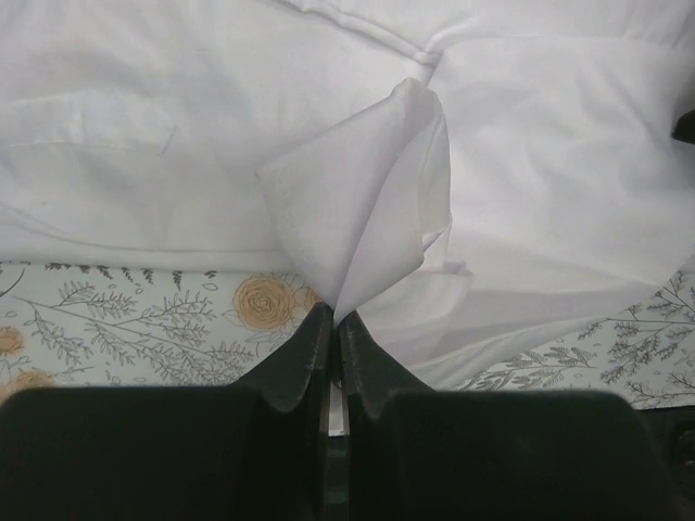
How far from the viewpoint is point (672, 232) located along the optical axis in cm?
26.9

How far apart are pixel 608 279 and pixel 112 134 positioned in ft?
1.070

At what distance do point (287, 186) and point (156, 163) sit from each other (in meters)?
0.133

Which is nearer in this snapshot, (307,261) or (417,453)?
(417,453)

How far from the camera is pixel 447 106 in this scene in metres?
0.234

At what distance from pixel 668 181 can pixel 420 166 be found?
0.202 m

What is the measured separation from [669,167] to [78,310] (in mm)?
375

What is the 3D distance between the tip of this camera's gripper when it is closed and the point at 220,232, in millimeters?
123

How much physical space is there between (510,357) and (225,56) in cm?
26.7

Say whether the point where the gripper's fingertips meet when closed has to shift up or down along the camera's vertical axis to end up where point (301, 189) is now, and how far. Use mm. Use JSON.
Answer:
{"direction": "up", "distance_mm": 43}

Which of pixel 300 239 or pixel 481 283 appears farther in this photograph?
pixel 481 283

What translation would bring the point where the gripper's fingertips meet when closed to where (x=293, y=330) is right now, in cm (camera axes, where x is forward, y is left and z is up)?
(13.9, 2.9, -2.7)

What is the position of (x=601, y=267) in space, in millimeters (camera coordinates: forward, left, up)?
(280, -174, -2)

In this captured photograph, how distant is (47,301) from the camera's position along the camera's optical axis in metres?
0.273

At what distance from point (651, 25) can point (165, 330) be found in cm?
32.8

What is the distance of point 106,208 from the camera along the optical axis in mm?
244

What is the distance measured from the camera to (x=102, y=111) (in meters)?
0.233

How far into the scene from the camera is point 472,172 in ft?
0.827

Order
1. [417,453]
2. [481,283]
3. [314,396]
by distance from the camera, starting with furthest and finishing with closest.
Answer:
[481,283] → [314,396] → [417,453]

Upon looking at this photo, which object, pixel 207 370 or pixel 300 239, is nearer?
pixel 300 239

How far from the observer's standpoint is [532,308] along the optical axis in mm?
294

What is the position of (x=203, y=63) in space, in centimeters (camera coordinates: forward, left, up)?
(22.8, 7.3, 10.8)

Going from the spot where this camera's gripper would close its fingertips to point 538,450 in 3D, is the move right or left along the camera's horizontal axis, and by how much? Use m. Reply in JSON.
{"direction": "right", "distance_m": 0.016}

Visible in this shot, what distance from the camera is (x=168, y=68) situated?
0.229 meters

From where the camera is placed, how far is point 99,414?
0.107 feet

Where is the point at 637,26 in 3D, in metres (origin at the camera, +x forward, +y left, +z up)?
(0.213, -0.152, 0.121)

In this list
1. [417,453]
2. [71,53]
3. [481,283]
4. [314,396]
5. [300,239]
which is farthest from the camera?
[481,283]
